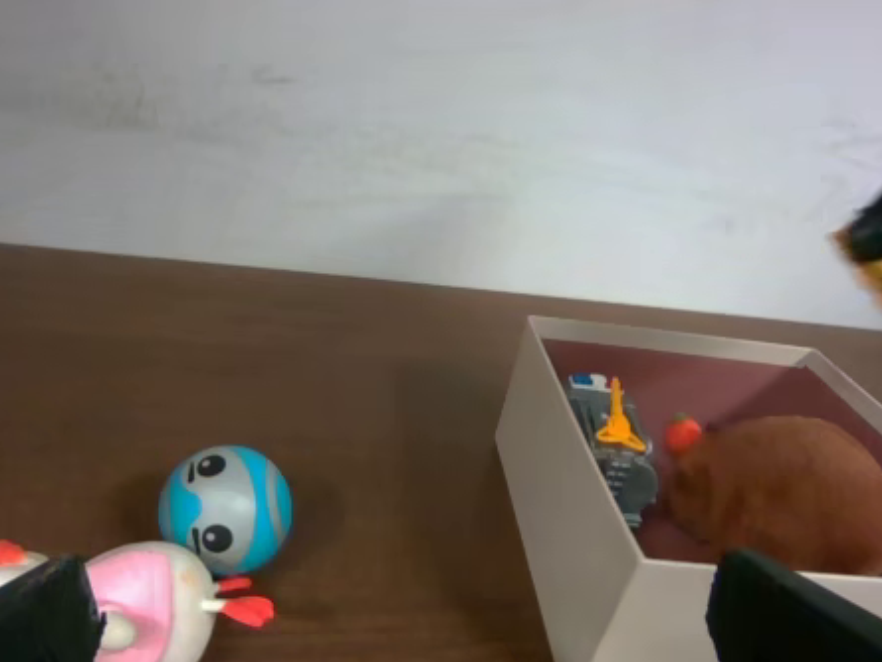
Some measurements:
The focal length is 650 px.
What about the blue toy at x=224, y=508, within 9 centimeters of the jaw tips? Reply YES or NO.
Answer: NO.
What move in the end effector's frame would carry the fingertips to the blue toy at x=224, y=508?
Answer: 7.8 centimeters left, 10.4 centimeters down and 14.4 centimeters forward.
